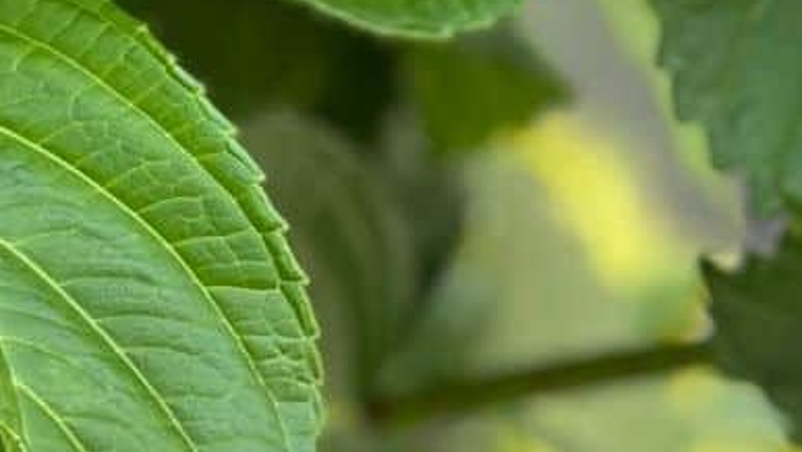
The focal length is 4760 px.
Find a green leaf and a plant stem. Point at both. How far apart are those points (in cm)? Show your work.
Green leaf: at (71, 322), depth ≈ 56.6 cm
Plant stem: at (541, 380), depth ≈ 81.9 cm
Offset across the image ≈ 7.4 cm
Depth offset = 81.9 - 56.6 = 25.3 cm
Distance = √(offset across the image² + depth offset²) = √(7.4² + 25.3²) = 26.4 cm
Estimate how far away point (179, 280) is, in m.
0.570
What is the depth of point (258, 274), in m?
0.571
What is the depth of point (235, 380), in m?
0.568
